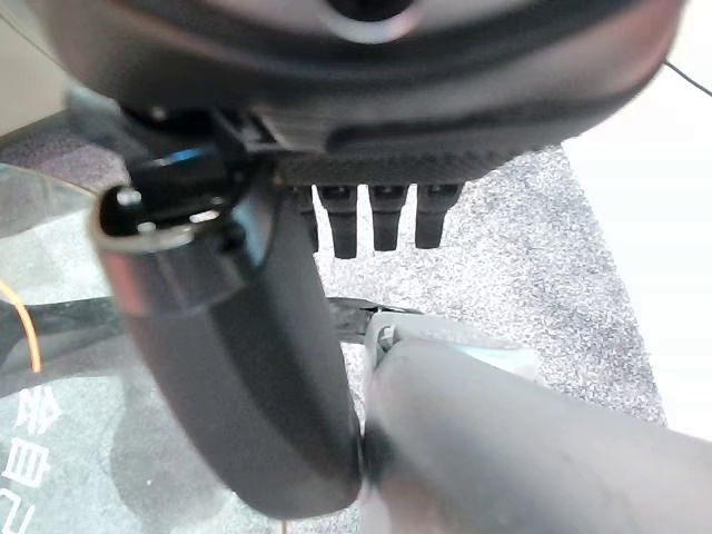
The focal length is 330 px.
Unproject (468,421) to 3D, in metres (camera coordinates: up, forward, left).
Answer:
(-0.035, 0.082, -0.028)

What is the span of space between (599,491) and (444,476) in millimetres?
28

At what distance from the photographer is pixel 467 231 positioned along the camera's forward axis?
1.546 feet

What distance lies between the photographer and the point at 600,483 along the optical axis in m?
0.062

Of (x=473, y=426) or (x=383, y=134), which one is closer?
(x=383, y=134)

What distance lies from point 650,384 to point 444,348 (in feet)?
1.631

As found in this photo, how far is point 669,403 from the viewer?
43.3 cm

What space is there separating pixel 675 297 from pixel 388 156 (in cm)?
58.7

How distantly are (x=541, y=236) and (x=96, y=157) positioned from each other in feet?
2.264

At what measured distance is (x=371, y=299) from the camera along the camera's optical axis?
18.49 inches

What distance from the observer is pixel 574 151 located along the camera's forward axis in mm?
487

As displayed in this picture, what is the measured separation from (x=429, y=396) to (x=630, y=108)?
631mm

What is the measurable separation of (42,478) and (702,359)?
2.239 feet

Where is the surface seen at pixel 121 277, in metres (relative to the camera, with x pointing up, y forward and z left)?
(0.000, 0.053, 0.036)

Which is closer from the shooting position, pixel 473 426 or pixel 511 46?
pixel 511 46

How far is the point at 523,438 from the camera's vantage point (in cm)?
7.3

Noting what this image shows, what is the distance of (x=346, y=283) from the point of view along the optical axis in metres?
0.474

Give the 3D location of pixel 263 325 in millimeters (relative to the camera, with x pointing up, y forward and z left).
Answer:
(-9, 62, 17)

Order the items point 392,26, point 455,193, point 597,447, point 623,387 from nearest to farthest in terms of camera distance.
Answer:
point 392,26 → point 597,447 → point 455,193 → point 623,387

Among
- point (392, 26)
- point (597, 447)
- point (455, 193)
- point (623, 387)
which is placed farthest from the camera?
point (623, 387)

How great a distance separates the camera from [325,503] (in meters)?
0.095

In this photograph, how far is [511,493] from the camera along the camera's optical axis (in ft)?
0.209
